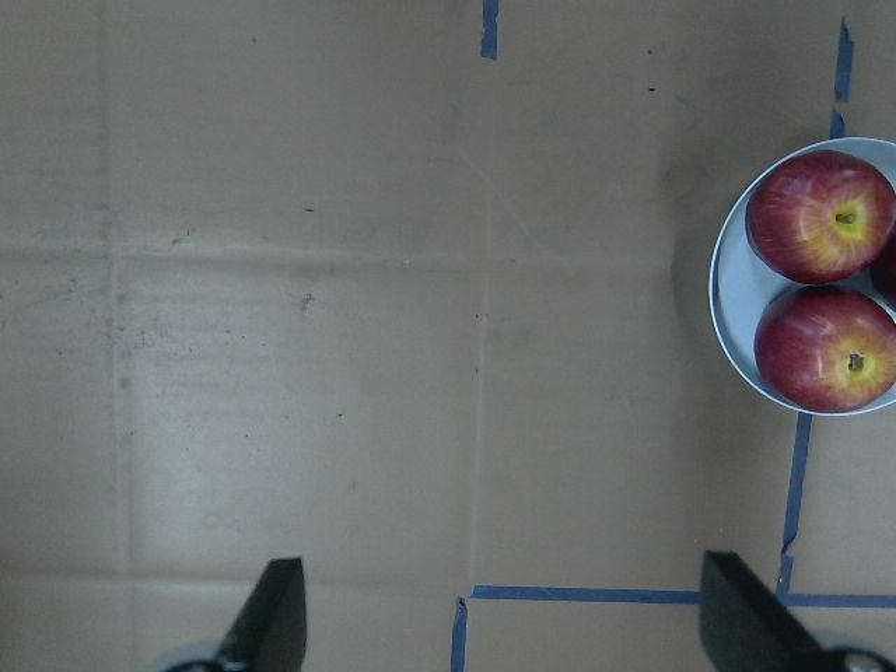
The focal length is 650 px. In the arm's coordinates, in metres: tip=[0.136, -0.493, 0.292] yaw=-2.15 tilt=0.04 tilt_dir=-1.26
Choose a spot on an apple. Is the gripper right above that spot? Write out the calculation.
Apple: at (822, 210)
Going straight down, the gripper lands at: (461, 391)
Error right in the picture ≈ 0.204 m
Error up in the picture ≈ 0.110 m
Picture right, in the arm's axes = (cos(yaw), sin(yaw)) = (cos(-2.15), sin(-2.15)) = (-0.547, -0.837)
Picture up, in the arm's axes = (-sin(yaw), cos(yaw)) = (0.837, -0.547)
Move = error right · picture right + error up · picture up = 0.204 · (-0.547, -0.837) + 0.110 · (0.837, -0.547) = (-0.020, -0.231) m
New position = tip + move = (0.136, -0.493) + (-0.020, -0.231) = (0.116, -0.724) m
Length of the move = √((-0.020)² + (-0.231)²) = 0.232 m
Lined up (within 0.02 m)? 0.232 ≥ 0.02, so no
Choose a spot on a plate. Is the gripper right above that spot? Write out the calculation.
Plate: at (745, 283)
Going straight down, the gripper lands at: (461, 391)
Error right in the picture ≈ 0.191 m
Error up in the picture ≈ 0.070 m
Picture right, in the arm's axes = (cos(yaw), sin(yaw)) = (cos(-2.15), sin(-2.15)) = (-0.547, -0.837)
Picture up, in the arm's axes = (-sin(yaw), cos(yaw)) = (0.837, -0.547)
Move = error right · picture right + error up · picture up = 0.191 · (-0.547, -0.837) + 0.070 · (0.837, -0.547) = (-0.046, -0.198) m
New position = tip + move = (0.136, -0.493) + (-0.046, -0.198) = (0.090, -0.691) m
Length of the move = √((-0.046)² + (-0.198)²) = 0.203 m
Lined up (within 0.02 m)? 0.203 ≥ 0.02, so no
